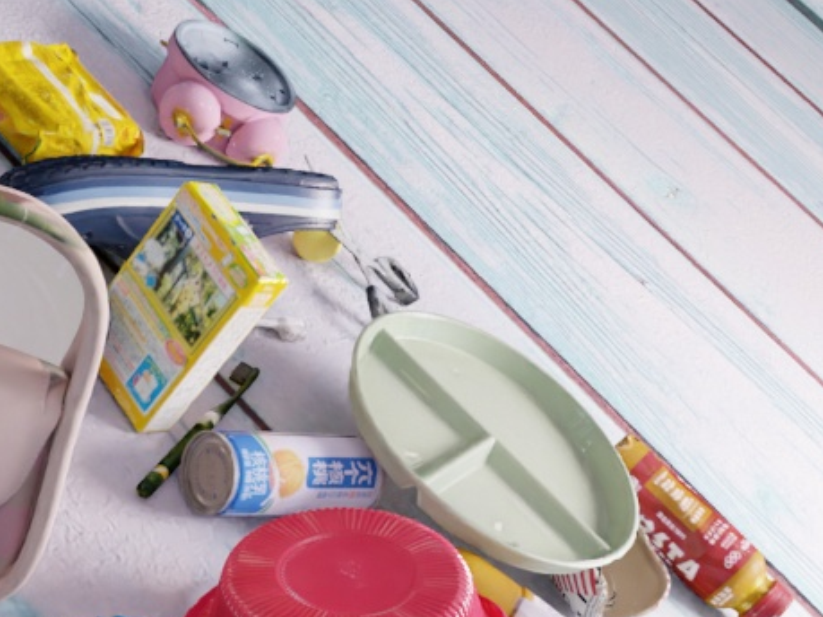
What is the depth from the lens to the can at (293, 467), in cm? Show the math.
Edge pixels: (177, 472), (381, 472)
Physical size across the line of sight ~ 12.9 cm
Apparent size = 381 - 177 = 204 px
Focal length ~ 1650 px
Distance from the camera = focal length * physical size / apparent size = 1650 * 12.9 / 204 = 104.3 cm
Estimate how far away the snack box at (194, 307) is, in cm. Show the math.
Edge pixels: (245, 221), (109, 392)
Physical size across the line of sight ~ 13.6 cm
Apparent size = sqrt((245 - 109)**2 + (392 - 221)**2) = 218 px
Distance from the camera = focal length * physical size / apparent size = 1650 * 13.6 / 218 = 102.9 cm
